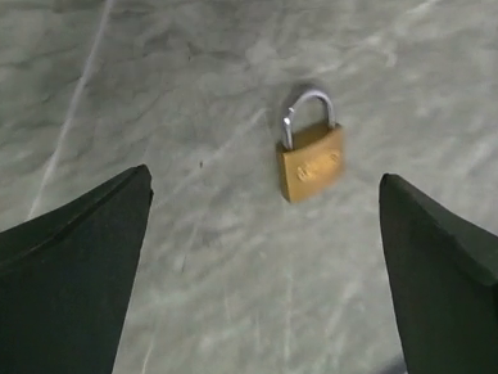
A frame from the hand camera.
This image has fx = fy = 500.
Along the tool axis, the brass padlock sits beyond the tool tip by 2.5 inches.
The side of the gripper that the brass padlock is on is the right.
